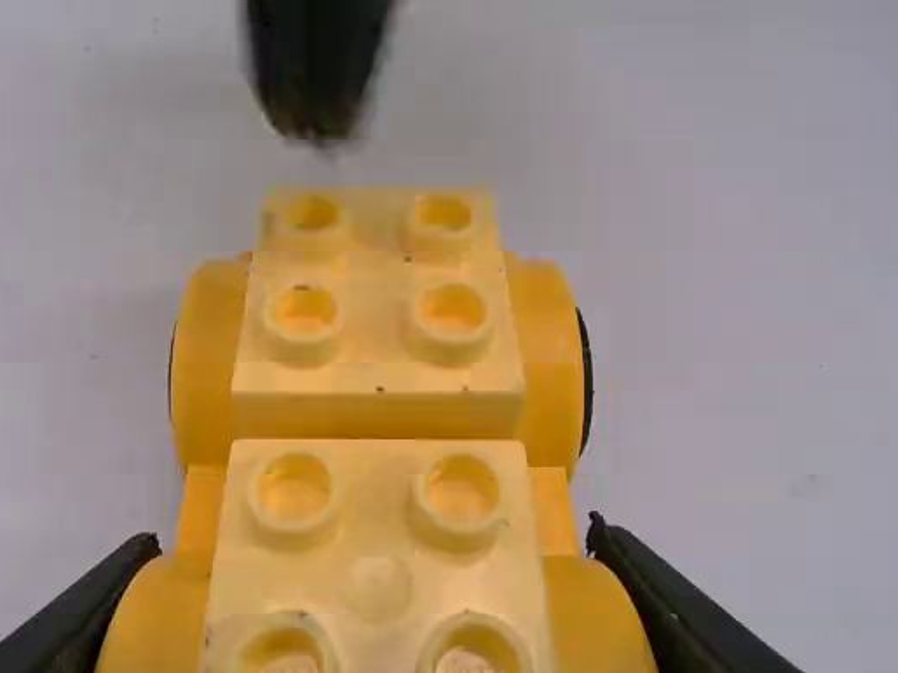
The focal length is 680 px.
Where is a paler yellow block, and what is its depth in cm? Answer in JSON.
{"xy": [377, 595], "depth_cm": 6.1}
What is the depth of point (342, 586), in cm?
6.1
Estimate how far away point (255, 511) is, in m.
0.064
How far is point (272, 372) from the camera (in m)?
0.073
